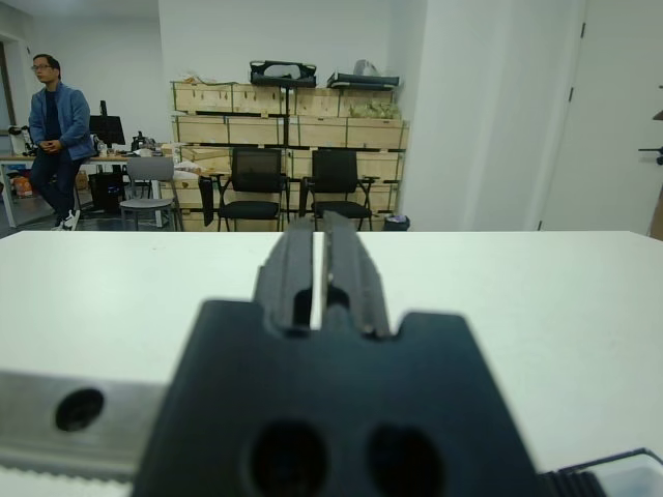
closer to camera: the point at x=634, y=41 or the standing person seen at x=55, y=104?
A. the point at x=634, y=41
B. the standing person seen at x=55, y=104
A.
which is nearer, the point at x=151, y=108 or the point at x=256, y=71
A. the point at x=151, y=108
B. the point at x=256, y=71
B.
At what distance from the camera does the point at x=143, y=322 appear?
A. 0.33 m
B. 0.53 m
A.
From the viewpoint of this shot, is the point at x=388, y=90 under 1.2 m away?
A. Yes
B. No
B.
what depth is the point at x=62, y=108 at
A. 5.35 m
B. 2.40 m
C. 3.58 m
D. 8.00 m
B.
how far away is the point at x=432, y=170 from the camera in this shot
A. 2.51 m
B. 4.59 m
A.
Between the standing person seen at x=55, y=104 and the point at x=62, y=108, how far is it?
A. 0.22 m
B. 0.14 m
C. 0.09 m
C.
